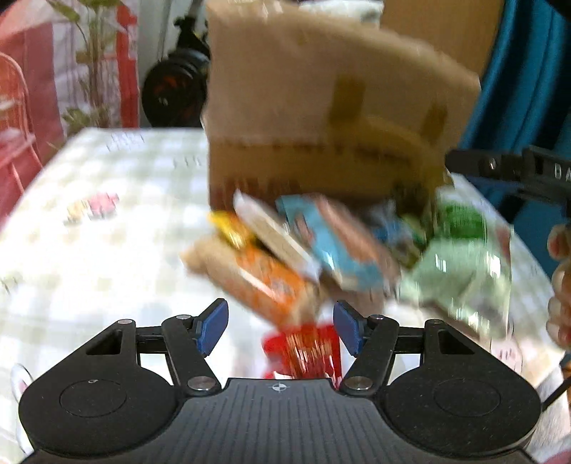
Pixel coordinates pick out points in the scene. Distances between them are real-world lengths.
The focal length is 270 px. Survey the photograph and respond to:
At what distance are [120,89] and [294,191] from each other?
99.2 cm

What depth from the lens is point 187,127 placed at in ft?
4.080

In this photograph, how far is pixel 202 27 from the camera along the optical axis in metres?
0.892

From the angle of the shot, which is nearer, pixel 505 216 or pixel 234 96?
pixel 234 96

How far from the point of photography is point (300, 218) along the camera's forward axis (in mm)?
235

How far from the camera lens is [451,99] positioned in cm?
21.1

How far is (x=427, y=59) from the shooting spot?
0.587 ft

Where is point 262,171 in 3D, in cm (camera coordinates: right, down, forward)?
(-1.9, -6.9, 26.2)

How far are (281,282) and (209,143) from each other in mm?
143

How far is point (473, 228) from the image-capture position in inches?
9.23

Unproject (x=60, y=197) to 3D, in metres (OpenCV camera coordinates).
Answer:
(-0.321, -0.062, 0.288)

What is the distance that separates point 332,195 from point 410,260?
0.399ft

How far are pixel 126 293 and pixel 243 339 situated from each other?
0.390 ft

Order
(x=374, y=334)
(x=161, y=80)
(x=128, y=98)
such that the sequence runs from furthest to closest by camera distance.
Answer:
1. (x=161, y=80)
2. (x=128, y=98)
3. (x=374, y=334)

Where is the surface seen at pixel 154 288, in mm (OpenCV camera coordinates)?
(-119, 45, 230)

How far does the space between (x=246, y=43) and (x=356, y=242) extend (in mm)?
191

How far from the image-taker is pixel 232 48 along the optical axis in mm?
169

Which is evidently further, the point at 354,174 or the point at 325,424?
the point at 354,174

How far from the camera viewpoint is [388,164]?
10.59 inches

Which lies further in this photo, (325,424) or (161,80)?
(161,80)

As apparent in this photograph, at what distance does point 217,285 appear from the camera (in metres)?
0.241

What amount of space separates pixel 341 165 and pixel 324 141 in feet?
0.116

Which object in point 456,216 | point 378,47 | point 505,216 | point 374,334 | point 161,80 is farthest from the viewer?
point 161,80
